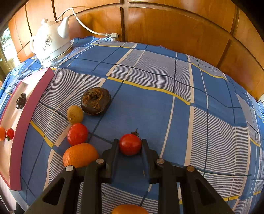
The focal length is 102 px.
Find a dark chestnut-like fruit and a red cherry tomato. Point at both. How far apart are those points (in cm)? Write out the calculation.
Dark chestnut-like fruit: at (95, 102), depth ≈ 13.2 cm
Red cherry tomato: at (130, 144), depth ≈ 10.5 cm
Gap across the image ≈ 6.7 cm
Depth gap = 13.2 - 10.5 = 2.7 cm
Straight-line distance = √(gap across the image² + depth gap²) = √(6.7² + 2.7²) = 7.2 cm
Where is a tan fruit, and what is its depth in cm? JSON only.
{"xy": [75, 114], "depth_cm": 12.4}
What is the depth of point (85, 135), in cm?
11.4
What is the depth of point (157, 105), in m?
0.154
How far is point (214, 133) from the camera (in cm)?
12.9
